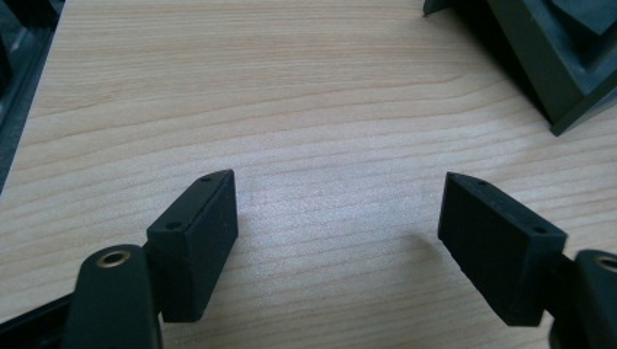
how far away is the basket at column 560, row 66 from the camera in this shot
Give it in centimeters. 12.9cm
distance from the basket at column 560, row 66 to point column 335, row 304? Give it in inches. 5.2in
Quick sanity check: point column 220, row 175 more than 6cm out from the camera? Yes
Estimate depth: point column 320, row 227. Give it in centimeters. 11.2cm
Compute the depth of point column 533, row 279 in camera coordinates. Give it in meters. 0.065m
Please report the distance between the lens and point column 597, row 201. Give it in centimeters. 12.4cm
